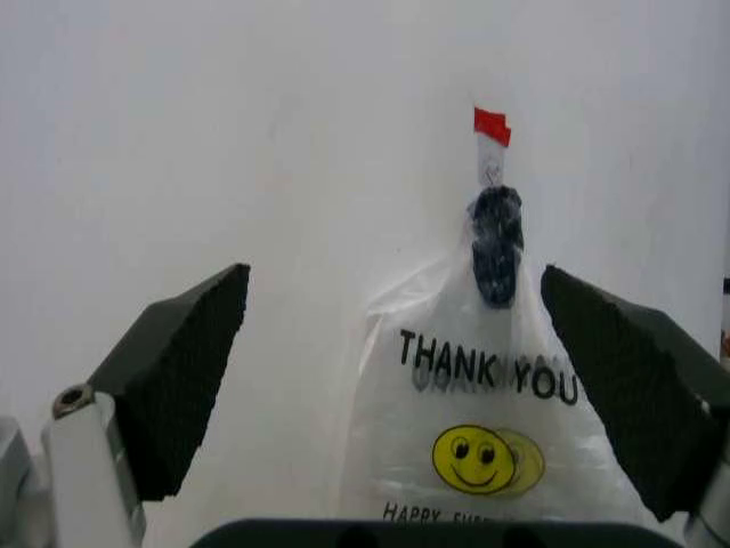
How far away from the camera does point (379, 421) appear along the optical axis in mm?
414

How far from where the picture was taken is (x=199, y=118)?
0.38m

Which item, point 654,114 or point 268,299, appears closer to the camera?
point 268,299

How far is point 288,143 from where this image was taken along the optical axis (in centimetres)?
40.7

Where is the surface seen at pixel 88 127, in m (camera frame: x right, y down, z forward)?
(-0.259, -0.107, 0.347)

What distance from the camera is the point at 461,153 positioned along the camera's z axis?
0.48 meters

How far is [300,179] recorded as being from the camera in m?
0.41

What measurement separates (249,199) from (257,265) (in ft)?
0.17

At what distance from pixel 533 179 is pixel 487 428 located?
26.1 centimetres

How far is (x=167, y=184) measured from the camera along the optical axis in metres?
0.37

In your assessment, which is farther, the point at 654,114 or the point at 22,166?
the point at 654,114

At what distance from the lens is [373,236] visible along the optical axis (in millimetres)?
439

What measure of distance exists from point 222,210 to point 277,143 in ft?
0.26

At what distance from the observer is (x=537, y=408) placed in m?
0.45

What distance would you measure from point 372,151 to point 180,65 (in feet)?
0.69

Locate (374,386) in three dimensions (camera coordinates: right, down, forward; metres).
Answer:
(0.013, 0.090, 0.413)

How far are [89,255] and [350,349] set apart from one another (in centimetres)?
27.0

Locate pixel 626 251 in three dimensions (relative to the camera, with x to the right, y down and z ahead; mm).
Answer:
(411, -32, 574)

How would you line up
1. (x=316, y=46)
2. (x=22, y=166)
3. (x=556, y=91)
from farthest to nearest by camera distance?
1. (x=556, y=91)
2. (x=316, y=46)
3. (x=22, y=166)

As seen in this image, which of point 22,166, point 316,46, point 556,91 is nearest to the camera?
point 22,166

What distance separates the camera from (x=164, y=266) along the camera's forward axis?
1.211ft

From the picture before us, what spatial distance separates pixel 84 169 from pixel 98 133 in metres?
0.03
